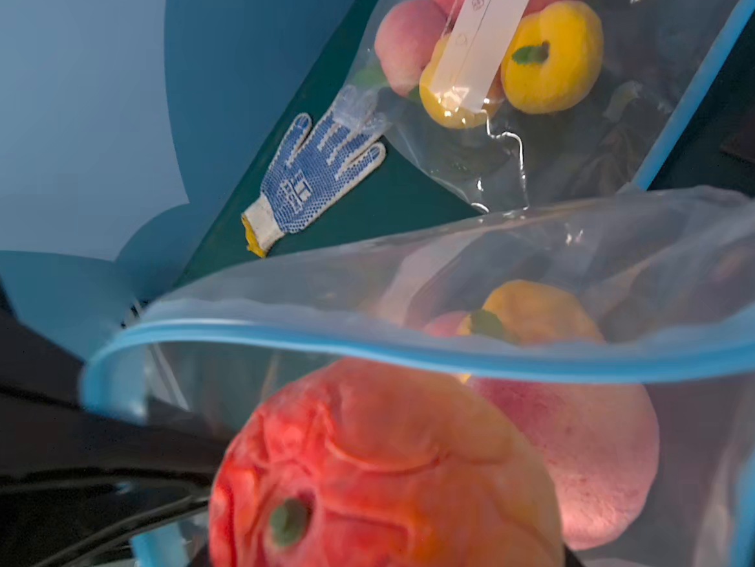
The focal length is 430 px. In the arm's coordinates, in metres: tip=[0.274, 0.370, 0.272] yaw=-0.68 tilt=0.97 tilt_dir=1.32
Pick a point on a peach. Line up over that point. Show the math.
Peach: pixel (385, 483)
Spot straight below the gripper: (370, 560)
Offset right in the image ≈ 0.019 m
Offset up in the image ≈ 0.014 m
Image right, in the arm's axes = (cos(yaw), sin(yaw)) = (cos(-0.68), sin(-0.68)) = (0.778, -0.629)
Image up, in the arm's axes = (-sin(yaw), cos(yaw)) = (0.629, 0.778)
Move = offset right × image right + offset up × image up = 0.019 × (0.778, -0.629) + 0.014 × (0.629, 0.778) = (0.024, -0.001) m
New position = tip + move = (0.274, 0.370) + (0.024, -0.001) = (0.298, 0.369) m
Length of the move = √(0.024² + (-0.001)²) = 0.024 m
Lined up already (within 0.02 m)? 0.024 ≥ 0.02, so no
